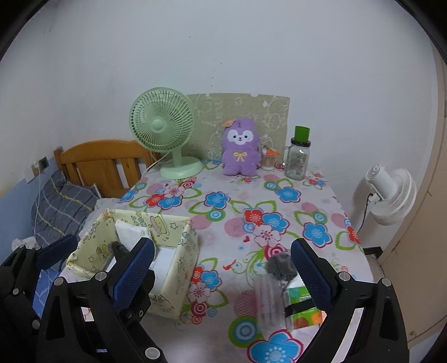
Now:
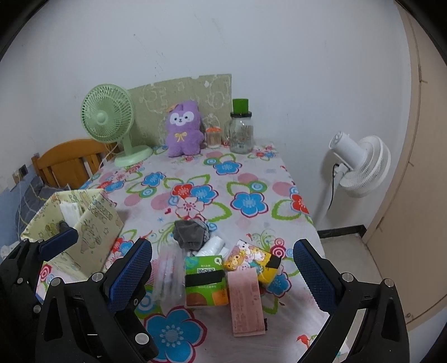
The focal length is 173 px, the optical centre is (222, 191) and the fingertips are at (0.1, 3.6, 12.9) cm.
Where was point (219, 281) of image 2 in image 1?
[315, 306]
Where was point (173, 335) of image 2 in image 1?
[276, 355]
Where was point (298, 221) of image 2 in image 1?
[354, 251]
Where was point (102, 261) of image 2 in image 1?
[185, 294]
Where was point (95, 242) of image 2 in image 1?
[185, 278]
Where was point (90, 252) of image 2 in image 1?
[181, 290]
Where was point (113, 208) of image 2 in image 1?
[195, 237]
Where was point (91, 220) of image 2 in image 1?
[184, 256]
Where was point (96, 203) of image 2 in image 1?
[187, 236]
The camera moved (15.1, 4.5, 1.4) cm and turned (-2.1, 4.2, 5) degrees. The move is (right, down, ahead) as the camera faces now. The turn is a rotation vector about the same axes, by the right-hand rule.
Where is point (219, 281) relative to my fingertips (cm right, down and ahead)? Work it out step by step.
Same point in image 1: (315, 306)
Lens distortion: too large to triangulate
Depth ≈ 19.9 cm
Right of the camera ≈ -0.3 cm
Down from the camera ≈ 11.6 cm
Offset = (right, down, depth) - fingertips = (-0.3, 11.6, 19.9) - (0.1, 3.6, 12.9) = (-0.4, 8.0, 7.0) cm
Is that point where the fingertips would close? no
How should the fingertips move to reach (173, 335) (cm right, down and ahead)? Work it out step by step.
Same point in image 1: (276, 355)
Lens distortion: too large to triangulate
Depth ≈ 15.6 cm
Right of the camera ≈ -6.3 cm
Down from the camera ≈ 18.4 cm
Offset = (right, down, depth) - fingertips = (-6.3, 18.4, 15.6) - (0.1, 3.6, 12.9) = (-6.4, 14.8, 2.7) cm
Is that point where the fingertips would close? no
